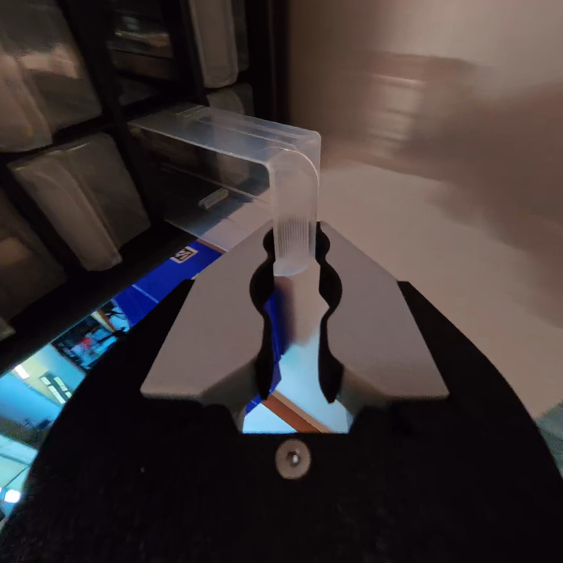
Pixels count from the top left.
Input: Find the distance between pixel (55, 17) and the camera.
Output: roughly 9.5 cm
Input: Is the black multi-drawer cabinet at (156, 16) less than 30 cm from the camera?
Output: yes
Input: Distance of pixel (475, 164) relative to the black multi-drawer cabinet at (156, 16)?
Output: roughly 17.1 cm
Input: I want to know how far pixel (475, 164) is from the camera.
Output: roughly 14.6 cm
